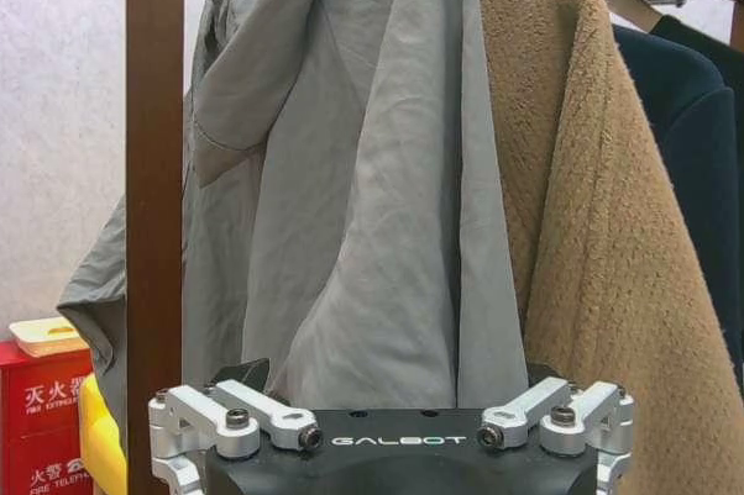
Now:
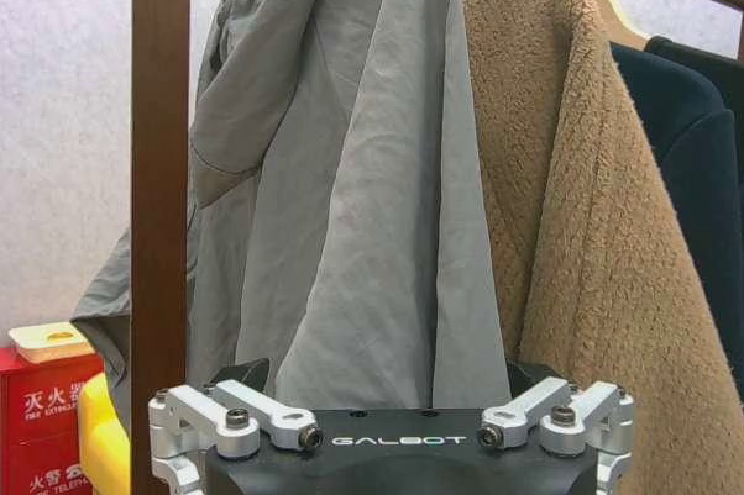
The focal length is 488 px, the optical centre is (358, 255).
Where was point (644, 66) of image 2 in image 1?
[645, 46]
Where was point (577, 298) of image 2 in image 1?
[582, 266]
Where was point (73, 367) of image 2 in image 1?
[73, 361]
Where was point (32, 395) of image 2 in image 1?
[33, 389]
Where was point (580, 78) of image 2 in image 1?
[585, 56]
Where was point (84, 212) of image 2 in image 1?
[84, 207]
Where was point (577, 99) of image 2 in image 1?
[583, 76]
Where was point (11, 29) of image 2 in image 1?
[11, 23]
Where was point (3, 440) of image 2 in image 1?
[4, 433]
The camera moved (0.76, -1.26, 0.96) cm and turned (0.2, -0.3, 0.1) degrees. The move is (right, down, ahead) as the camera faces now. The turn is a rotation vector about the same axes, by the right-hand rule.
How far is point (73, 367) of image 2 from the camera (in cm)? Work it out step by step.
Same point in image 1: (73, 361)
Lens distortion: small
Corrected for the turn = (73, 361) rotated by (-0.2, 0.3, -0.1) degrees = (76, 363)
Parallax in y = 363 - 367 = -4 px, too small to triangulate
Estimated depth ≈ 150.9 cm
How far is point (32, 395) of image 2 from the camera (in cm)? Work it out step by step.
Same point in image 1: (33, 389)
Lens distortion: small
Corrected for the turn = (33, 389) rotated by (-0.2, 0.3, -0.1) degrees = (37, 391)
Parallax in x = 37 - 32 = 5 px, too small to triangulate
Estimated depth ≈ 144.3 cm
